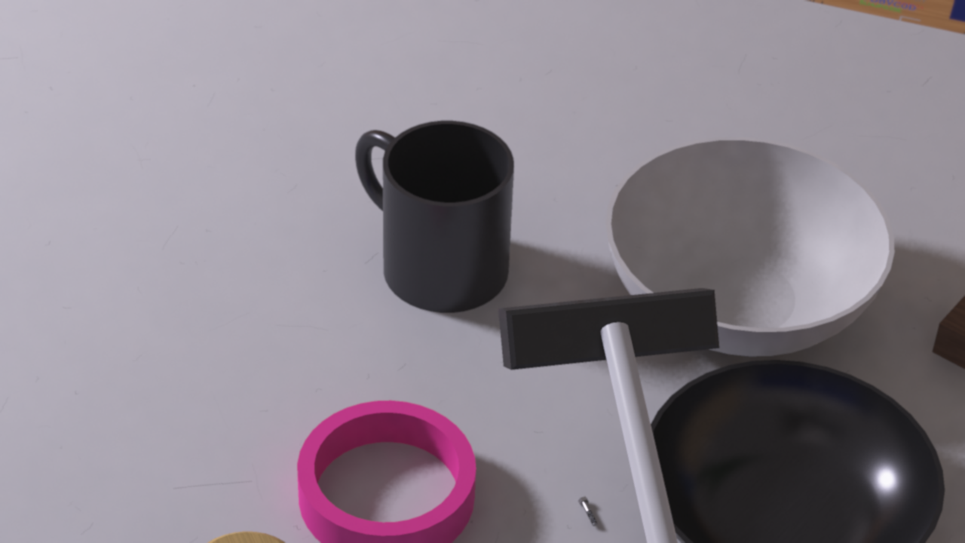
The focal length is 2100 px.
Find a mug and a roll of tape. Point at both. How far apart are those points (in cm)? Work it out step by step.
Mug: at (440, 235), depth: about 117.9 cm
Roll of tape: at (385, 429), depth: about 114.1 cm
Offset across the image: about 11.0 cm
Depth offset = 117.9 - 114.1 = 3.8 cm
Distance = sqrt(offset across the image^2 + depth offset^2) = sqrt(11.0^2 + 3.8^2) = 11.6 cm
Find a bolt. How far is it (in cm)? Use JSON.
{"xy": [584, 504], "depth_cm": 111.5}
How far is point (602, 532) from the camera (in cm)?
110.7
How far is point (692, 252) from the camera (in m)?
1.257
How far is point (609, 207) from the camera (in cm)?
120.7
